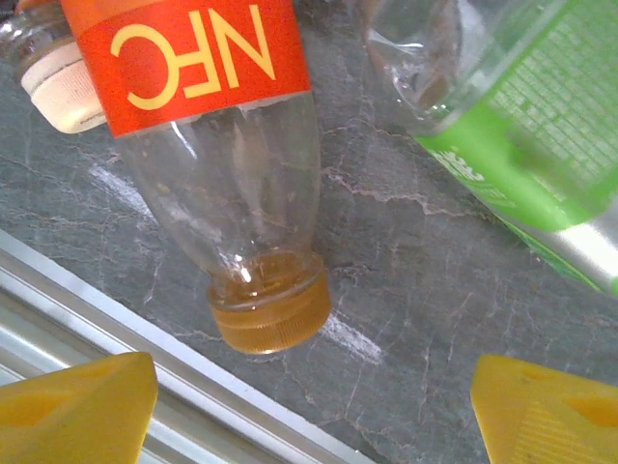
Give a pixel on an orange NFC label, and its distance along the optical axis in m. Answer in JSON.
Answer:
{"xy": [198, 97], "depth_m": 0.084}

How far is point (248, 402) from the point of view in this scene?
0.16 meters

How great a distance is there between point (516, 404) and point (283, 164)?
7.7 centimetres

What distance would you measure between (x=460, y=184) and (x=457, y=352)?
0.07 metres

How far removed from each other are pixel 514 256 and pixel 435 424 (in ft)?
0.27

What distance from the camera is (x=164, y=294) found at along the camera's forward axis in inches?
6.19

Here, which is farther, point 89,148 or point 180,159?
point 89,148

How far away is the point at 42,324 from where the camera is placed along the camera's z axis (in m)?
0.16

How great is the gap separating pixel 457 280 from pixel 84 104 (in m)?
0.14

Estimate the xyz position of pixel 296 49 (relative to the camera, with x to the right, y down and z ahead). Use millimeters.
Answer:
(-4, -46, 97)

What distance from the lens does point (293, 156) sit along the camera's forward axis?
0.10 meters

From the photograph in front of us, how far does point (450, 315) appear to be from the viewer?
0.504 feet

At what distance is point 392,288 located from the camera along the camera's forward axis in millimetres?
152

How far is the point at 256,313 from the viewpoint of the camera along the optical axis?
113 millimetres

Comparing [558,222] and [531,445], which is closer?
[531,445]

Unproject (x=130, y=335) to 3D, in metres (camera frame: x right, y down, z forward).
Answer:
(-0.077, 0.045, 0.159)

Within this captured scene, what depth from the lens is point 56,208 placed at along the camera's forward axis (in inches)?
5.95

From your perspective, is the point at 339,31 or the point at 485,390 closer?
the point at 485,390

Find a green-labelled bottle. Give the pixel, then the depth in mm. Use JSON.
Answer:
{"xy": [521, 126], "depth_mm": 85}
